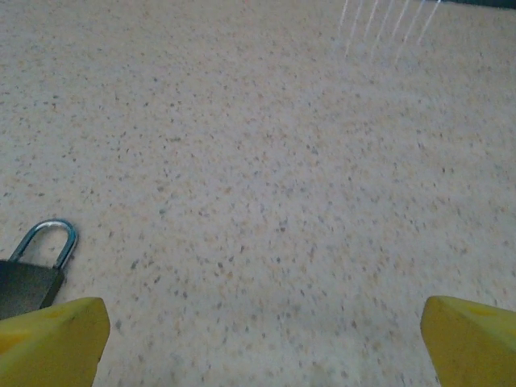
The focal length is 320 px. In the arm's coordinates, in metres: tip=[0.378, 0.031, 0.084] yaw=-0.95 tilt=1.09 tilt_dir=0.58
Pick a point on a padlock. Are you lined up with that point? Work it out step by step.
Padlock: pixel (29, 286)
Spot straight below the gripper: (252, 357)
Gap right in the image ≈ -0.113 m
Gap up in the image ≈ 0.030 m
Image right, in the arm's axes = (cos(yaw), sin(yaw)) = (cos(-0.95), sin(-0.95)) = (0.582, -0.813)
Image up, in the arm's axes = (-sin(yaw), cos(yaw)) = (0.813, 0.582)
Move = gap right × image right + gap up × image up = -0.113 × (0.582, -0.813) + 0.030 × (0.813, 0.582) = (-0.041, 0.109) m
New position = tip + move = (0.378, 0.031) + (-0.041, 0.109) = (0.337, 0.140) m
Distance to move = √((-0.041)² + 0.109²) = 0.116 m
Lined up (within 0.02 m)? 0.116 ≥ 0.02, so no
